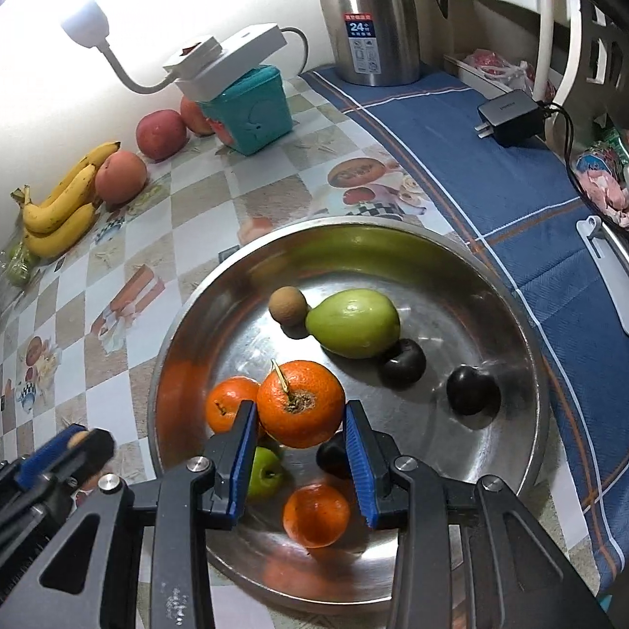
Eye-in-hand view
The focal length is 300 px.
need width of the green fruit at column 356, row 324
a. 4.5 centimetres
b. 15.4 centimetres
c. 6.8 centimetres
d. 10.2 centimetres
a
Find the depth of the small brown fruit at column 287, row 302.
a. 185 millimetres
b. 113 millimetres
a
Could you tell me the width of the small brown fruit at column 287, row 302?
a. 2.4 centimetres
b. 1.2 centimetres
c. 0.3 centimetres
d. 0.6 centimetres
a
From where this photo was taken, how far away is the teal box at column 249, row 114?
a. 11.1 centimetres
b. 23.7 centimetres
b
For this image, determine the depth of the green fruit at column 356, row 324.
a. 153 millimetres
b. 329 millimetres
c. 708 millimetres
a
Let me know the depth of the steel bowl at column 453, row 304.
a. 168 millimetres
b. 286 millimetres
a
